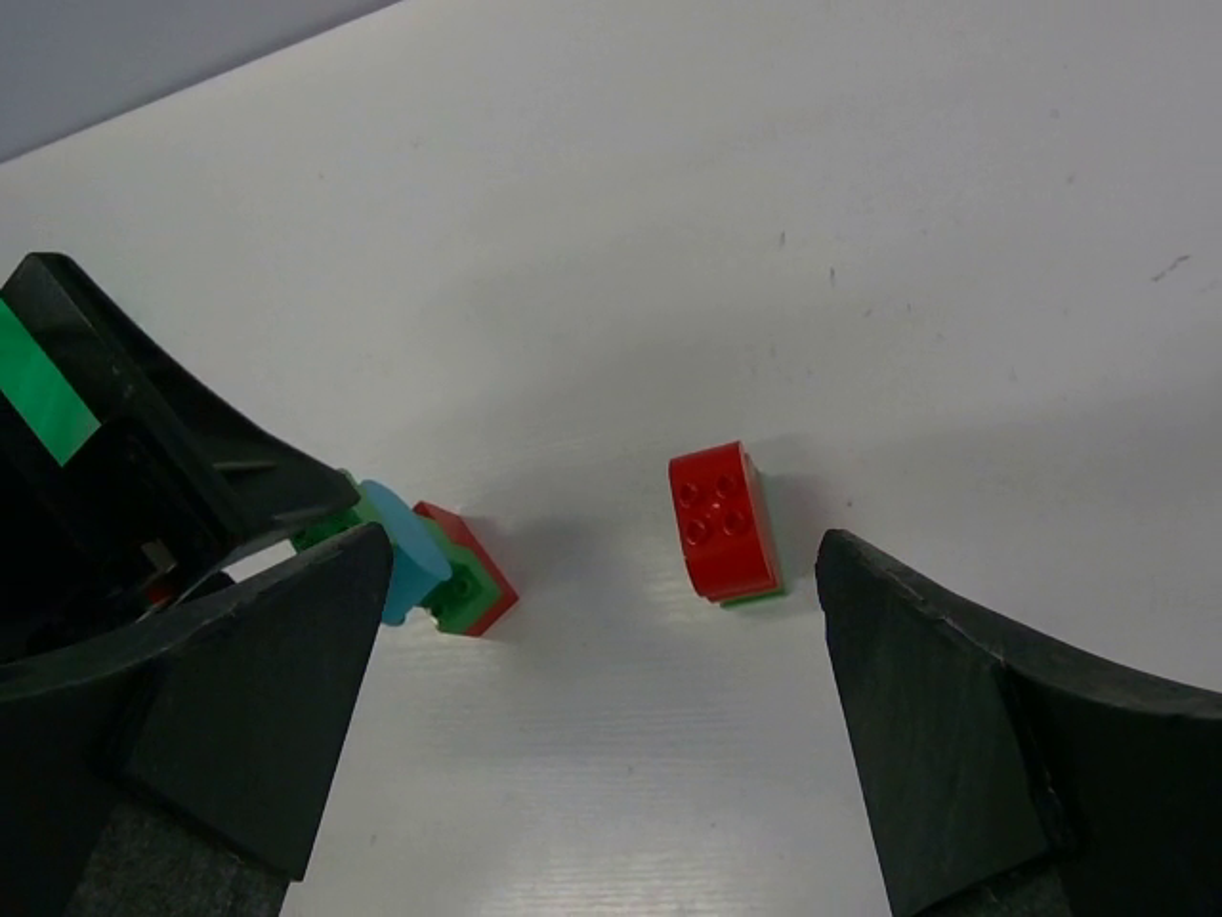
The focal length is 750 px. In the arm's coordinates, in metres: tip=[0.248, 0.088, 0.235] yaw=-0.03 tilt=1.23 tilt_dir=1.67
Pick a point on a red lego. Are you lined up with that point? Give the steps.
Red lego: pixel (715, 482)
Where the gripper would land, going straight down: (792, 642)
Gap right in the image ≈ -0.016 m
Gap up in the image ≈ 0.060 m
Image right, in the arm's axes = (cos(yaw), sin(yaw)) = (cos(-0.03), sin(-0.03)) = (1.000, -0.030)
Image up, in the arm's axes = (-sin(yaw), cos(yaw)) = (0.030, 1.000)
Move = gap right * image right + gap up * image up = -0.016 * (1.000, -0.030) + 0.060 * (0.030, 1.000) = (-0.014, 0.060) m
Goal = tip + move = (0.248, 0.088) + (-0.014, 0.060) = (0.234, 0.148) m
Distance to move = sqrt((-0.014)^2 + 0.060^2) = 0.062 m
Lined up (within 0.02 m)? 0.062 >= 0.02, so no
